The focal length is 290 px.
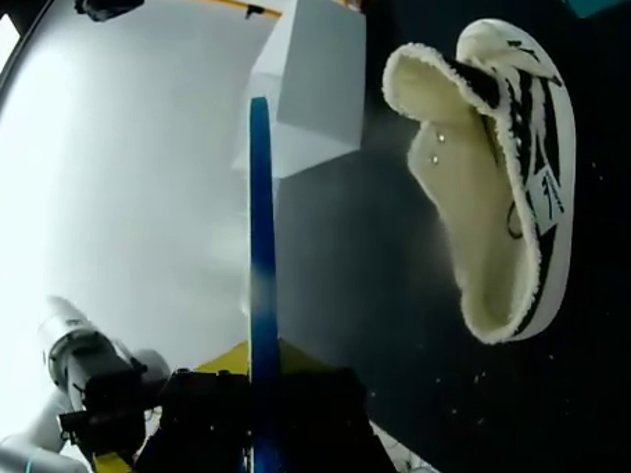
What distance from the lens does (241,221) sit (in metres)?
1.61

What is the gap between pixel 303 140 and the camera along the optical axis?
455 millimetres

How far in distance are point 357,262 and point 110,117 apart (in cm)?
164.9

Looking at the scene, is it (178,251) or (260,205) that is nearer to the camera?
(260,205)

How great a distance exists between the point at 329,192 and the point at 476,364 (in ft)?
1.25

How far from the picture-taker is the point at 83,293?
1239 mm

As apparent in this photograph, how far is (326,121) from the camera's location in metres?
0.42

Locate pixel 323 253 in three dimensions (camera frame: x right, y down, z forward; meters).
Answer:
(0.014, 0.028, 0.506)

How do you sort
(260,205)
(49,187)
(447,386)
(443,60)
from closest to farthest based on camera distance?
(260,205), (443,60), (447,386), (49,187)

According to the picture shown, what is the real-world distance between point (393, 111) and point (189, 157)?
1.40m

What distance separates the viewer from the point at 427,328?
0.887 ft

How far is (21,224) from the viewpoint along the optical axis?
41.17 inches

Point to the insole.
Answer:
(261, 325)

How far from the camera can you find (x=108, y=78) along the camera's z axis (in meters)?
1.25

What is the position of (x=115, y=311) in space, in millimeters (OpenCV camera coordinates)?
(-1094, 426, 1322)

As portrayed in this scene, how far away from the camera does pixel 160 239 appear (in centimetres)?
142.9

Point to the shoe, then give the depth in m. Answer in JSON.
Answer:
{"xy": [501, 187], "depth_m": 0.205}

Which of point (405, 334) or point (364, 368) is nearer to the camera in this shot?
point (405, 334)

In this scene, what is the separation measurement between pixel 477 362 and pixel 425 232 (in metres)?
0.15
